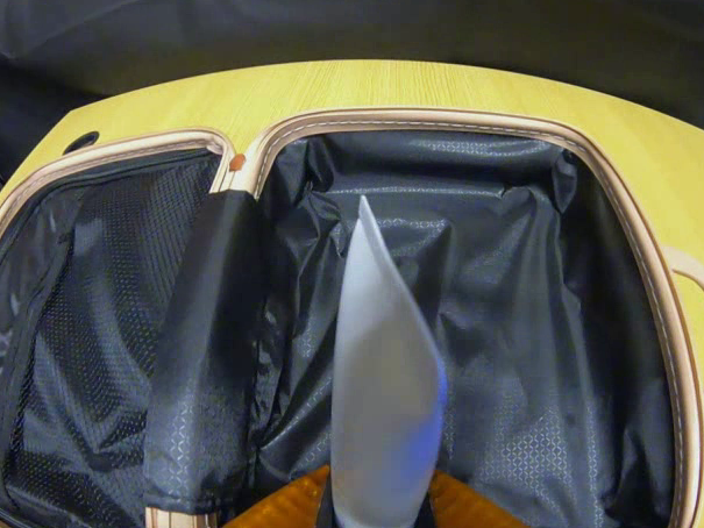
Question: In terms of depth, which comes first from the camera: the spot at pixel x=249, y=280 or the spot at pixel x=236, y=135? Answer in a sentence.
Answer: The spot at pixel x=249, y=280 is nearer the lens.

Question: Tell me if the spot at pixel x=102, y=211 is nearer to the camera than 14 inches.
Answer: Yes

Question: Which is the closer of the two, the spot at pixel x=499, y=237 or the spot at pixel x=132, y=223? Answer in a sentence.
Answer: It looks like the spot at pixel x=132, y=223 is nearer.

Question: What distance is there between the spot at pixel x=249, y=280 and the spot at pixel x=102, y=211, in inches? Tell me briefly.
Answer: roughly 5.3 inches

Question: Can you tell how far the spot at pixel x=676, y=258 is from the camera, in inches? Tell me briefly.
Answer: 9.0 inches.

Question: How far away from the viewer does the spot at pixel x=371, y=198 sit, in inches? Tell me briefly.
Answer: Maybe 9.5 inches.

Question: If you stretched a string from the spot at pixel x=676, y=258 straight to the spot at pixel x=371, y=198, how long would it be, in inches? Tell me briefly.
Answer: About 10.5 inches apart.

